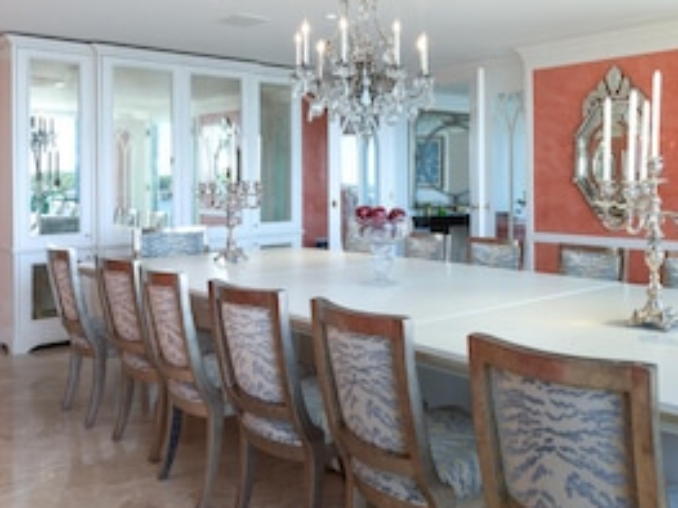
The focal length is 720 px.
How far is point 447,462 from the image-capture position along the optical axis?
6.54 feet

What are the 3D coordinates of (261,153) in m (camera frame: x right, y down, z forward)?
(-0.65, -0.95, 6.92)

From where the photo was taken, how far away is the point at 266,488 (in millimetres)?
3111

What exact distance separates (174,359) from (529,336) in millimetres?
1502

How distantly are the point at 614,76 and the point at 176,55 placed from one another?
361 centimetres

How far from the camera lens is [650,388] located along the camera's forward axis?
3.98ft

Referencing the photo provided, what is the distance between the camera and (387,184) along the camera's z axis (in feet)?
28.3

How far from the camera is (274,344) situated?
2385 millimetres

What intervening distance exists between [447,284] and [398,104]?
2.94 ft

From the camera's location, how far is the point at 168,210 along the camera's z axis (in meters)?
6.39

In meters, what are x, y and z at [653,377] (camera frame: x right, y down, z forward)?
(0.56, 0.22, 1.21)

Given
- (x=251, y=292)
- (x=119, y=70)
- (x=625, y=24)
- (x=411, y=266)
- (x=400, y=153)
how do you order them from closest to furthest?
(x=251, y=292) → (x=411, y=266) → (x=625, y=24) → (x=119, y=70) → (x=400, y=153)

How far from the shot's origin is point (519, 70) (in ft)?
19.9

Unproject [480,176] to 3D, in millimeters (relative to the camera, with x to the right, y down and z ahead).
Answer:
(1289, -699, 6311)

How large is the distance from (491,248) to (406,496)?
2.36m

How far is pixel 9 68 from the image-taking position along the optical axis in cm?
580

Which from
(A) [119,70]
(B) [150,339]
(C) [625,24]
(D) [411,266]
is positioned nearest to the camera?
(B) [150,339]

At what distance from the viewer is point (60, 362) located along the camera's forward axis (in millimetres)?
5640

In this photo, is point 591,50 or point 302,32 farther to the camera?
point 591,50

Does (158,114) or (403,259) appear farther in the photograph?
(158,114)

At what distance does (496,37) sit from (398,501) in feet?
13.8

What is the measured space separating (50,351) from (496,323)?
452 cm
